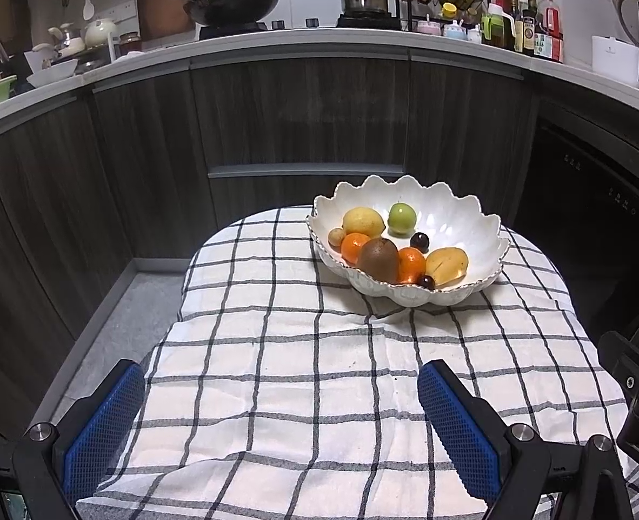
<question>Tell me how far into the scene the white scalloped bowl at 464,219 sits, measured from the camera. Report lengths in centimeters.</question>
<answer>Somewhere near 50.2 centimeters.</answer>
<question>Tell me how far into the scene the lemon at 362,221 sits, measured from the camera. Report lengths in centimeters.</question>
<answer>Somewhere near 47.1 centimeters.</answer>
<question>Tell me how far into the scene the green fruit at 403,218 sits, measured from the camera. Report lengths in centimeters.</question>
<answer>Somewhere near 50.0 centimeters.</answer>
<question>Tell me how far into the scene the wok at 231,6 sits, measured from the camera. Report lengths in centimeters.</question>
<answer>Somewhere near 79.1 centimeters.</answer>
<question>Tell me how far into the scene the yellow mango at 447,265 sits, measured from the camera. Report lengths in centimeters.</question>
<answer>Somewhere near 41.4 centimeters.</answer>
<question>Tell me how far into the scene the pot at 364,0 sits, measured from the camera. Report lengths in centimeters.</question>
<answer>Somewhere near 82.5 centimeters.</answer>
